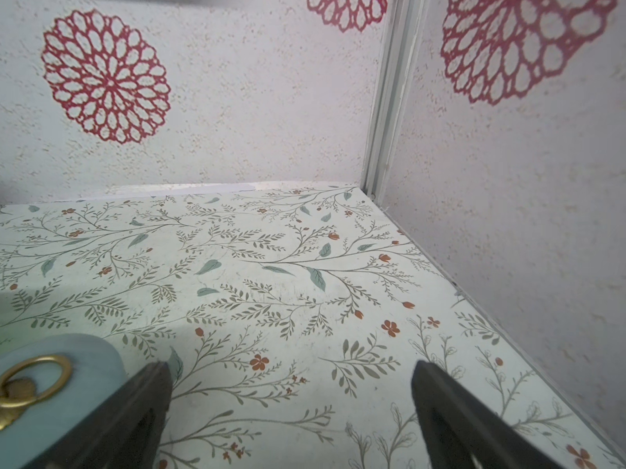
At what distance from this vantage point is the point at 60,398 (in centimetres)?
10.0

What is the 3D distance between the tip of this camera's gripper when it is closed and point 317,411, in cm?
12.5

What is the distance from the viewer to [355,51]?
463 millimetres

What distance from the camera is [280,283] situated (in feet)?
0.99

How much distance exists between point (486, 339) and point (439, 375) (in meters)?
0.22

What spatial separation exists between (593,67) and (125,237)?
20.74 inches

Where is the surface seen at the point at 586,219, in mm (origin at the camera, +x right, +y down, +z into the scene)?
(243, -12, 257)

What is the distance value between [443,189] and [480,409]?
384 millimetres

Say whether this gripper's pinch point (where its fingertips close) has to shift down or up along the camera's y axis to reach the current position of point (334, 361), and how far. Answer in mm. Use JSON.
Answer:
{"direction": "down", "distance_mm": 53}

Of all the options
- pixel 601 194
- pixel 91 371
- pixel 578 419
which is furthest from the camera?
pixel 601 194

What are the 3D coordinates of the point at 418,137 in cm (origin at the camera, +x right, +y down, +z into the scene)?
(17.4, -15.2, 45.3)

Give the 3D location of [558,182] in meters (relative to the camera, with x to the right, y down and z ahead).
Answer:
(0.236, -0.047, 0.274)

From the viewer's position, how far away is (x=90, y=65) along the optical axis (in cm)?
36.3

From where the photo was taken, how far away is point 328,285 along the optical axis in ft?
1.00

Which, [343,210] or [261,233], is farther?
[343,210]

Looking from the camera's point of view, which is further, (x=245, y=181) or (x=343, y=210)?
(x=245, y=181)

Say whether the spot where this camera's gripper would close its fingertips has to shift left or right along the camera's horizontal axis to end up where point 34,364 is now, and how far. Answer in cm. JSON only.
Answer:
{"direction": "left", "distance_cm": 11.6}

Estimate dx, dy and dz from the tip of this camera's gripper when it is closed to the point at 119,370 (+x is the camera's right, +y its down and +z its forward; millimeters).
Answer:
(-87, 13, 25)

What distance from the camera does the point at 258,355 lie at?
227 mm

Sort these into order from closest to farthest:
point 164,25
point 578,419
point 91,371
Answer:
1. point 91,371
2. point 578,419
3. point 164,25

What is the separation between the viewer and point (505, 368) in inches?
9.55

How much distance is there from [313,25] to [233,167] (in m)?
0.26

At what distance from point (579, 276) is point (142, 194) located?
1.923 feet

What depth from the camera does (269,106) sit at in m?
0.47

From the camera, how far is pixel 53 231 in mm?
337

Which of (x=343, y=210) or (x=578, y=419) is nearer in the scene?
(x=578, y=419)

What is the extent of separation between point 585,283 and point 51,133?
0.71 meters
